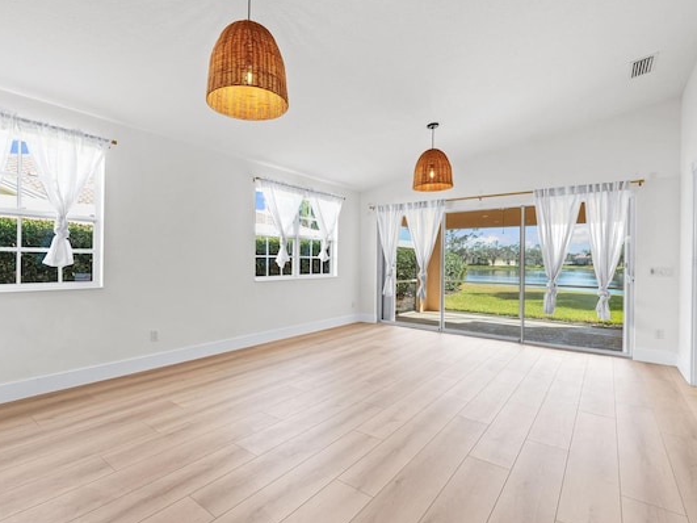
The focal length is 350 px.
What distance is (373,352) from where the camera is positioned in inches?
185

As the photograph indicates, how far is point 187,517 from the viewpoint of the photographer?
160 cm

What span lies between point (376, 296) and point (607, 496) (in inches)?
199

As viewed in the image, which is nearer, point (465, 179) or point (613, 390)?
point (613, 390)

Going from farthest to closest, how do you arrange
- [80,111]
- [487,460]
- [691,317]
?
[691,317], [80,111], [487,460]

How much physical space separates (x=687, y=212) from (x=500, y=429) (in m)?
3.40

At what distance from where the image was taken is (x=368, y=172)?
6011mm

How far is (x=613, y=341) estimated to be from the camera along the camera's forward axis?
5.08 m

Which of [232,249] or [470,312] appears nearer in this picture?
[232,249]

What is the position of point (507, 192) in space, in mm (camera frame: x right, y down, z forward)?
(2371, -1043, 5573)

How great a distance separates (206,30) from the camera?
2.42 meters

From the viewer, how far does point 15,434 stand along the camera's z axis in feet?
7.40

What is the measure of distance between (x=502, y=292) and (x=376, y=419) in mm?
3799

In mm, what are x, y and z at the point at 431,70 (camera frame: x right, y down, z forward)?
(731, -1728, 3274)

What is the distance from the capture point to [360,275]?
709 cm

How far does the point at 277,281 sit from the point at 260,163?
68.2 inches

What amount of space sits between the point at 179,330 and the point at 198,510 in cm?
267

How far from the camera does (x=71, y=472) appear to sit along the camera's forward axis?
6.17 ft

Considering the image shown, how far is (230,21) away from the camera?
2.38m

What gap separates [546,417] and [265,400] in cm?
226

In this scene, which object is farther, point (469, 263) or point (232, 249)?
point (469, 263)

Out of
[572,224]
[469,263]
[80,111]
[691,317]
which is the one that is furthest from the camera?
[469,263]

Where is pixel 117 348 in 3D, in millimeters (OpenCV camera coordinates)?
(-2363, 889, 3424)
